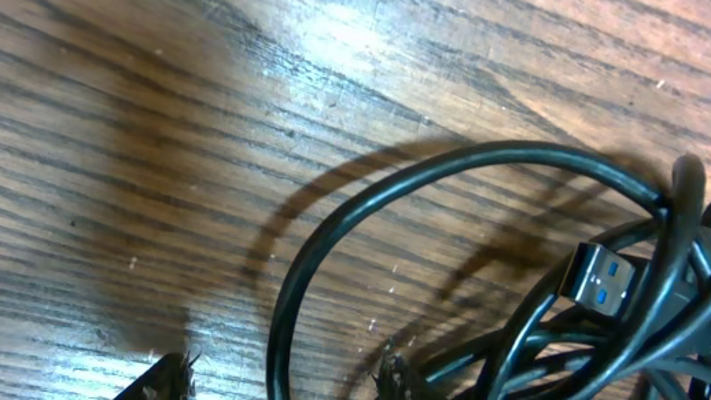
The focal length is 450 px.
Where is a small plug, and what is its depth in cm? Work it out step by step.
Location: (599, 275)
Opposite edges: (568, 266), (627, 289)
Size in the image = sqrt((627 - 568)**2 + (289 - 266)**2) = 63 px
Real size ~ 1.3 cm
Distance from the camera = focal length * real size / size in the image = 450 * 1.3 / 63 = 9.3 cm
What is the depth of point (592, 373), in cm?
8.9
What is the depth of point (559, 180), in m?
0.110
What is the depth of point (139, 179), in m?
0.091
